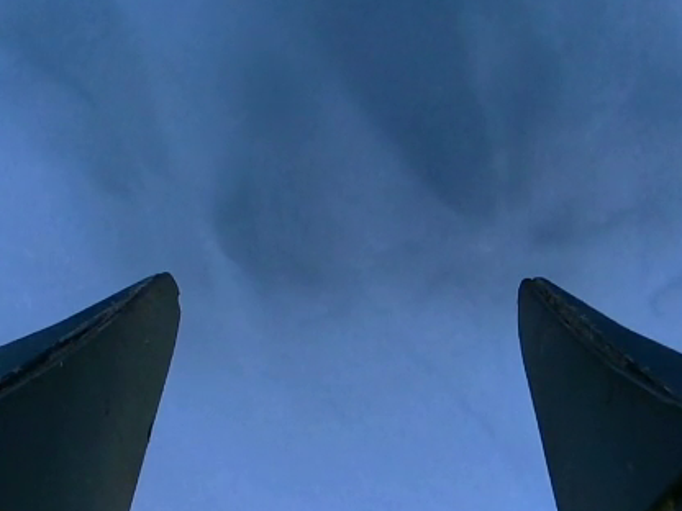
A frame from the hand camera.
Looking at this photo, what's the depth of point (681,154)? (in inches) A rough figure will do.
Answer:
Around 6 in.
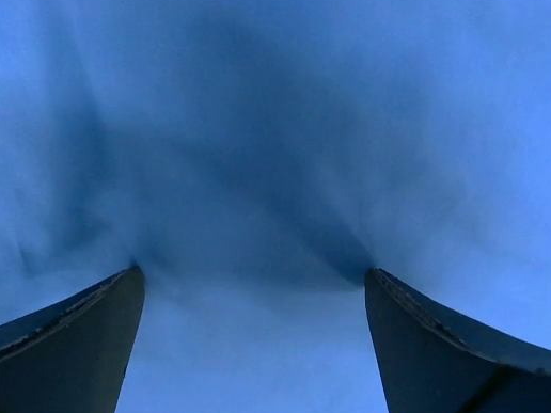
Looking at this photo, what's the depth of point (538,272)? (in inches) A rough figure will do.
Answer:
Around 6 in.
